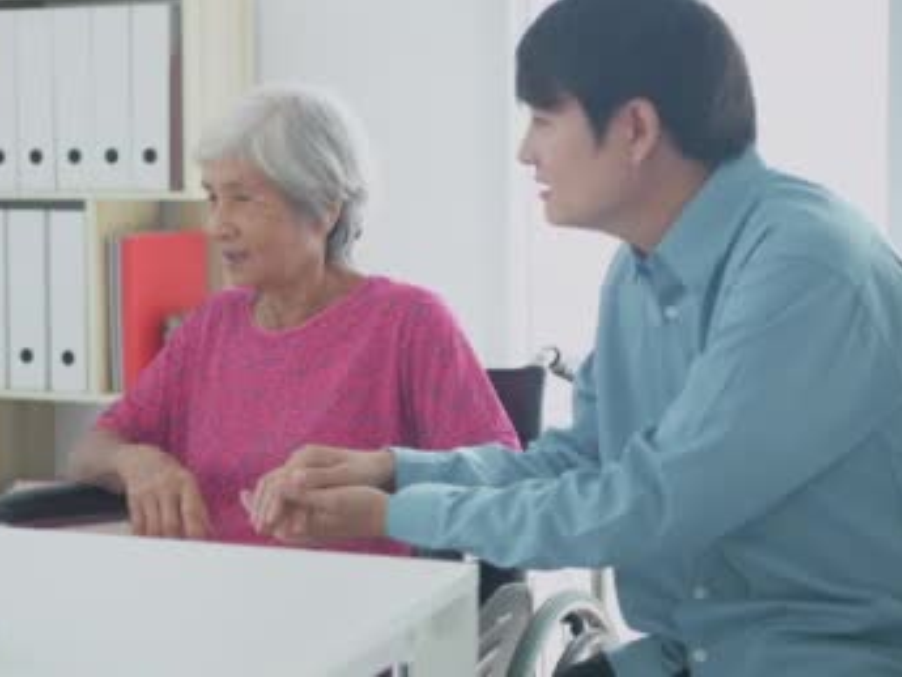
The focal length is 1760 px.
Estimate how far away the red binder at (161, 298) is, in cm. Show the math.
Edges: (127, 233), (126, 388)
True span ≈ 35.0 cm
Span in the image = √((127 − 126)² + (388 − 233)²) = 155 px
Distance from the camera = focal length × true span ÷ span in the image = 1760 × 35.0 ÷ 155 = 397.4 cm
